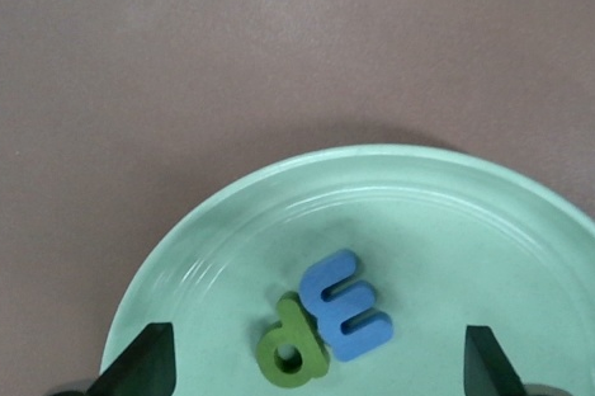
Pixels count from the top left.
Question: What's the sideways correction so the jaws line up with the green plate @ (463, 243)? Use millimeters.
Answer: 51 to the right

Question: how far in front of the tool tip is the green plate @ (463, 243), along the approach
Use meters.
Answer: 0.017

